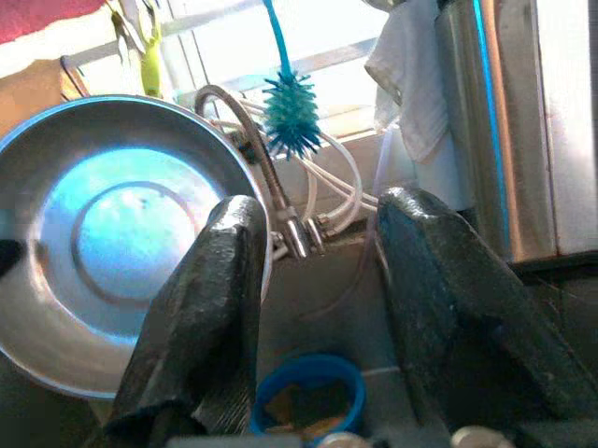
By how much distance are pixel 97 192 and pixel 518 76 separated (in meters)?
0.32

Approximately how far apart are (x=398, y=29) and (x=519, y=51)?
12.3cm

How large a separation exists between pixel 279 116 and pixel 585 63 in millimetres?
245

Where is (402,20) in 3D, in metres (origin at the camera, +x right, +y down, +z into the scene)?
(0.099, -0.185, 0.347)

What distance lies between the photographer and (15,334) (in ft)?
0.69

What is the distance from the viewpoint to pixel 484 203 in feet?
1.10

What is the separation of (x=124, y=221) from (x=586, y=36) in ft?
1.11

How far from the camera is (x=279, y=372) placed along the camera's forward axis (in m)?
0.56

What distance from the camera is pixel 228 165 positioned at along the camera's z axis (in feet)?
0.81

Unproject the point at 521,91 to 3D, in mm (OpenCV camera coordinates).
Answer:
(168, -94, 275)

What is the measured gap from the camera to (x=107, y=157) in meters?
0.25

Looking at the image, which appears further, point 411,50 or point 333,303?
point 333,303

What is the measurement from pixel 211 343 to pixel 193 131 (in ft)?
0.69

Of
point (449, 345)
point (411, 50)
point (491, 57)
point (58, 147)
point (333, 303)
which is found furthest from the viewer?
point (333, 303)

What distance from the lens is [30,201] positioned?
0.23 m

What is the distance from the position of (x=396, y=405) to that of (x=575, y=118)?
0.41m

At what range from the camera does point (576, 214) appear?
10.79 inches

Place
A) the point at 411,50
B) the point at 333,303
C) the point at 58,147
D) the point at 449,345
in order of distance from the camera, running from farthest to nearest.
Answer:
the point at 333,303, the point at 411,50, the point at 58,147, the point at 449,345

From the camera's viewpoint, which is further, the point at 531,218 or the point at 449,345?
the point at 531,218

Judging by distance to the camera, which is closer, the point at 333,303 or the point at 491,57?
the point at 491,57

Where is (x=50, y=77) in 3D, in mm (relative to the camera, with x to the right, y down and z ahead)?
(-299, -167, 445)

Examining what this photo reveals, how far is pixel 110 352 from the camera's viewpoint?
228mm

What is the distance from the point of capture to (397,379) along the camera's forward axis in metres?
0.54
